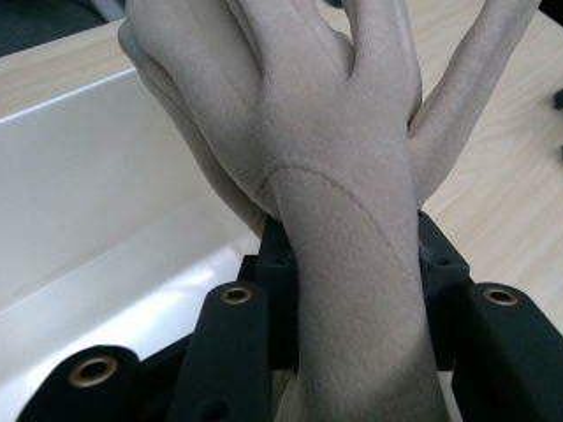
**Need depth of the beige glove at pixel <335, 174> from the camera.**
85mm, roughly.

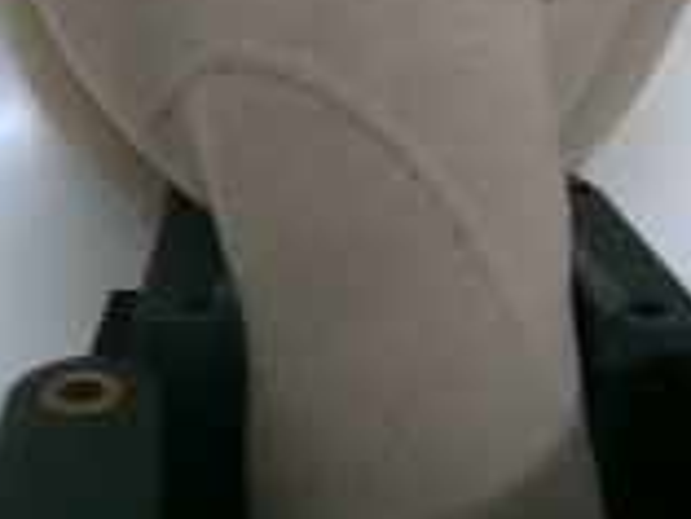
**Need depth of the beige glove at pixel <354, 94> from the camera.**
83mm, roughly.

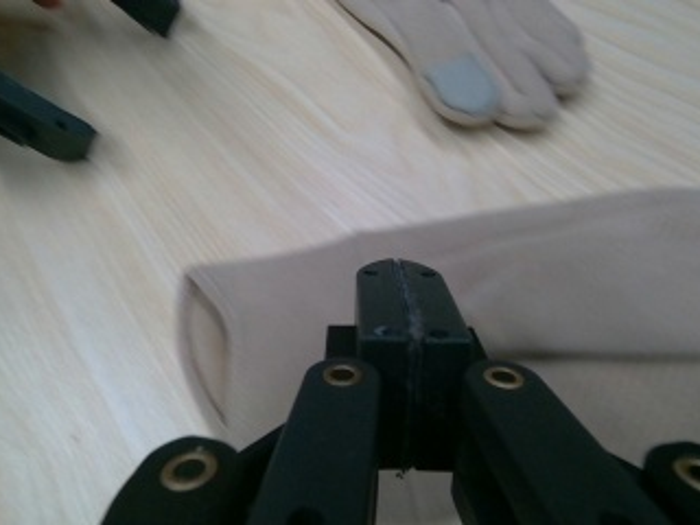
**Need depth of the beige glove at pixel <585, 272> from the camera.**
153mm, roughly.

